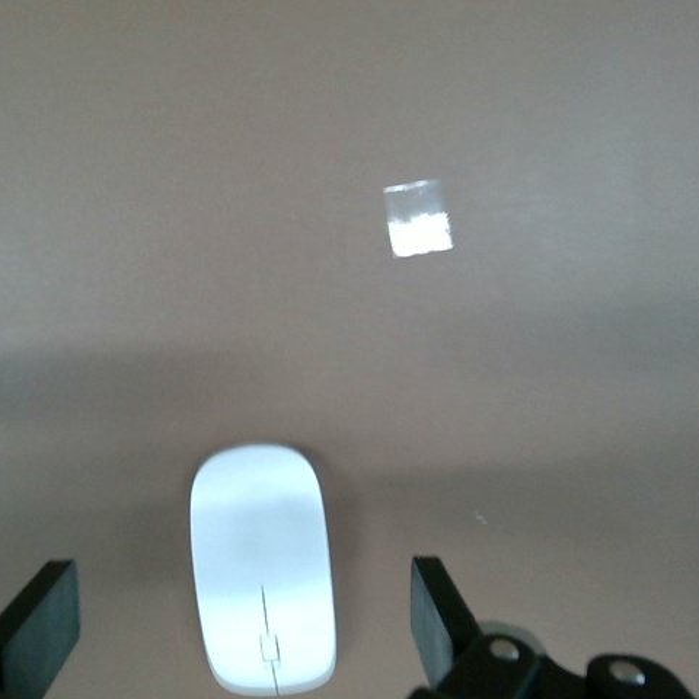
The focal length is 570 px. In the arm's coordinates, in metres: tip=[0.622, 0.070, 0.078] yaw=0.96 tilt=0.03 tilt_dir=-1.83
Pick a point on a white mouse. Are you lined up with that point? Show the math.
White mouse: at (259, 549)
Going straight down, the gripper lands at: (265, 478)
Error right in the image: about -0.003 m
Error up in the image: about -0.033 m
Image right, in the arm's axes = (cos(yaw), sin(yaw)) = (cos(0.96), sin(0.96)) = (0.574, 0.819)
Image up, in the arm's axes = (-sin(yaw), cos(yaw)) = (-0.819, 0.574)
Move = error right * image right + error up * image up = -0.003 * (0.574, 0.819) + (-0.033) * (-0.819, 0.574) = (0.025, -0.021) m
New position = tip + move = (0.622, 0.070) + (0.025, -0.021) = (0.647, 0.049) m
Length of the move = sqrt(0.025^2 + (-0.021)^2) = 0.033 m
Lined up (within 0.02 m)? 0.033 >= 0.02, so no
